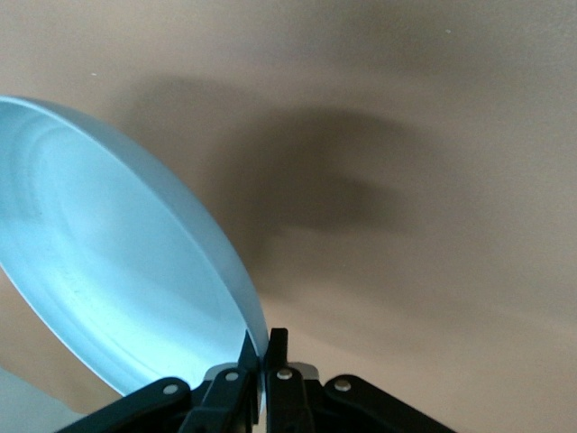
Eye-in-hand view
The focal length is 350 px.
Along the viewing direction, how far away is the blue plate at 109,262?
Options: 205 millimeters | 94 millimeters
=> 205 millimeters
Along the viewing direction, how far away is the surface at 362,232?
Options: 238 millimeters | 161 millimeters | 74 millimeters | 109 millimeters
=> 238 millimeters
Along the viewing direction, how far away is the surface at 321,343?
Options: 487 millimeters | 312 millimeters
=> 312 millimeters
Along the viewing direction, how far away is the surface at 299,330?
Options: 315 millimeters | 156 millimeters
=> 315 millimeters
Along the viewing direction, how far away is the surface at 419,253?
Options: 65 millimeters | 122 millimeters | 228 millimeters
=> 228 millimeters
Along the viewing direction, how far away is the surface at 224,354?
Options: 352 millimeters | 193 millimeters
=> 193 millimeters
